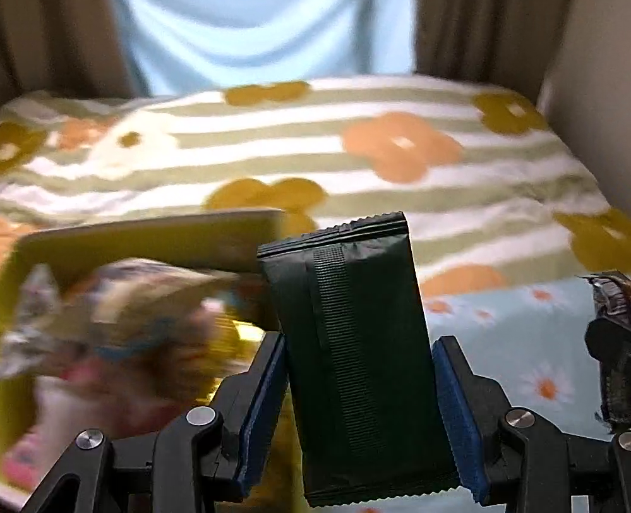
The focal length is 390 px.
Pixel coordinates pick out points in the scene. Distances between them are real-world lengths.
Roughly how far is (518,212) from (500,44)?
778mm

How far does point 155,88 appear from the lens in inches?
54.73

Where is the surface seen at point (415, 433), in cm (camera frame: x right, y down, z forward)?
(2.9, 5.4, 10.6)

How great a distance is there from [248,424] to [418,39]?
4.395ft

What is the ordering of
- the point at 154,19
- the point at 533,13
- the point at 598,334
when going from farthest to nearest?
the point at 154,19 > the point at 533,13 > the point at 598,334

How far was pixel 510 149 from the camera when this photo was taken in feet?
2.89

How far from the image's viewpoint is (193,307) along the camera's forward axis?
0.837ft

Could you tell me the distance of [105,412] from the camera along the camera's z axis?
237 millimetres

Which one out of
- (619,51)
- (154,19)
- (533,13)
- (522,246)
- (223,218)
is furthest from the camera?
(154,19)

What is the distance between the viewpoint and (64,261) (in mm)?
349

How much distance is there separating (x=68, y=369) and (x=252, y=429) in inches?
11.20

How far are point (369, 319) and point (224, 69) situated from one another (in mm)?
1490

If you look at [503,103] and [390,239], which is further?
[503,103]

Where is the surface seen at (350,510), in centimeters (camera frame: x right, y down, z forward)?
(2.3, 21.1, 27.3)

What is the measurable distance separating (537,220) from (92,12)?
1.51m

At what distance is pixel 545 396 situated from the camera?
0.32 metres

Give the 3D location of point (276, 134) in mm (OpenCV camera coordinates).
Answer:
(-101, -305, 949)

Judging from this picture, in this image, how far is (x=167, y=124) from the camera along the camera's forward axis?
100.0 centimetres

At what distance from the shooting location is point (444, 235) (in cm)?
72.2

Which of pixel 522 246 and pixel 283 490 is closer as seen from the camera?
pixel 283 490

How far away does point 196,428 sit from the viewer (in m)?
0.07

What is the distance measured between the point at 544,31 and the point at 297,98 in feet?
2.87

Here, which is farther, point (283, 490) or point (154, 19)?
point (154, 19)
